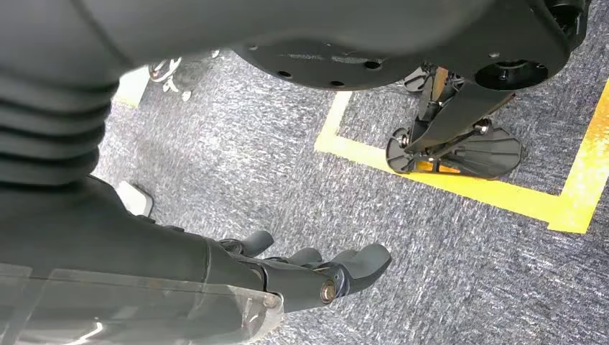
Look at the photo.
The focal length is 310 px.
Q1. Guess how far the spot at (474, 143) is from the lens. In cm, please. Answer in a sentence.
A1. The camera's distance to the spot at (474, 143) comes out to 57.5cm.

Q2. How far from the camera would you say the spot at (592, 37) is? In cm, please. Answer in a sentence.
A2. In this image, the depth of the spot at (592, 37) is roughly 52.0cm.

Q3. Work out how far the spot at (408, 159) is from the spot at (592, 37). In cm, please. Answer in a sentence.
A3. From the spot at (408, 159) to the spot at (592, 37) it is 35.8cm.

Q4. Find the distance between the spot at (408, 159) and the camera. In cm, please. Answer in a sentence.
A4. The camera's distance to the spot at (408, 159) comes out to 64.0cm.

